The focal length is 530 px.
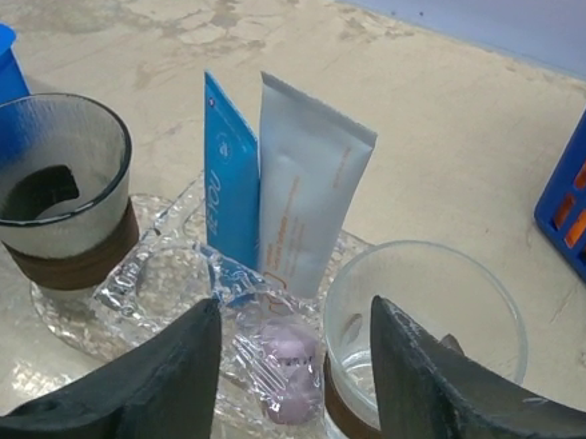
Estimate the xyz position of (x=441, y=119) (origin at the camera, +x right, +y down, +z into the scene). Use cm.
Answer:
(12.5, -8.4, 44.7)

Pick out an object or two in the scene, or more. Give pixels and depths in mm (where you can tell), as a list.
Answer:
- dark cup (42, 179): 295 mm
- tray (95, 312)
- clearer cup (429, 312): 255 mm
- wrapped pink toothbrush (291, 359): 231 mm

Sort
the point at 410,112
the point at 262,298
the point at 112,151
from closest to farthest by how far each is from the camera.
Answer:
the point at 262,298 → the point at 112,151 → the point at 410,112

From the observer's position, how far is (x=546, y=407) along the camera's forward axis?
0.071 m

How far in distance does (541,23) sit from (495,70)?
0.076m

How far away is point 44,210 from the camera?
0.308 m

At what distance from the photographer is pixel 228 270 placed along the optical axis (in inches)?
9.90

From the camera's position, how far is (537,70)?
497mm

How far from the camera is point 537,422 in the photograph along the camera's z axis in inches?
2.44

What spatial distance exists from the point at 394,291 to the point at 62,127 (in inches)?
7.50

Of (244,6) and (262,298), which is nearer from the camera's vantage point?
(262,298)

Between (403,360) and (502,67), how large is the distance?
466 millimetres

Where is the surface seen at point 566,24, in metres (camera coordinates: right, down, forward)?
(0.261, -0.186, 0.503)

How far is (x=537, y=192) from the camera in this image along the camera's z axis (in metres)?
0.407

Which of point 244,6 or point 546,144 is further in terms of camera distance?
point 244,6

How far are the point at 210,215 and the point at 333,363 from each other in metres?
0.095

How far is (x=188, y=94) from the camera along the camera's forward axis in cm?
44.0

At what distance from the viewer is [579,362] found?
325 millimetres
